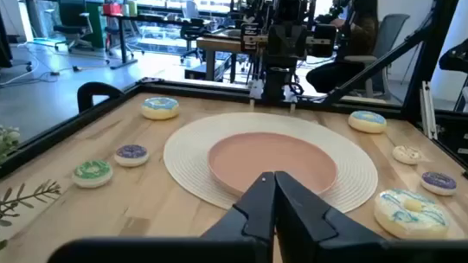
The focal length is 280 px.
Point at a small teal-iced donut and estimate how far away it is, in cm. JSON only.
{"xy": [158, 107], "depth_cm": 59.9}
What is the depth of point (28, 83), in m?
3.45
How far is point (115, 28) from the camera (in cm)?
424.9
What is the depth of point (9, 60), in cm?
346.6
